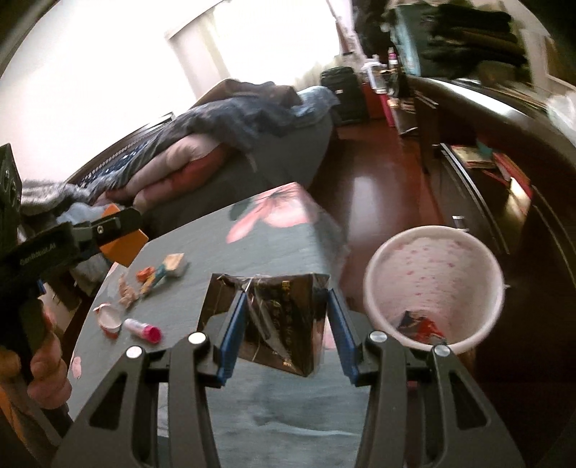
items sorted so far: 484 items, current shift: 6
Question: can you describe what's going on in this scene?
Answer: A gripper with two dark fingers is holding a dark, shiny wrapper over a grey surface with a pink flower pattern. Small items are scattered on the left of the surface, and a white bin sits on the right. Behind it are piled-up fabrics, a reddish-brown floor and a bright window.

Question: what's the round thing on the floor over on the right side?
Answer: a white bin

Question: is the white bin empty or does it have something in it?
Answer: a few things at the bottom

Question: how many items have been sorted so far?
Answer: 484 items

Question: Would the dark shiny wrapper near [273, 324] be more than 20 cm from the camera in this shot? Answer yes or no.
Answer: No

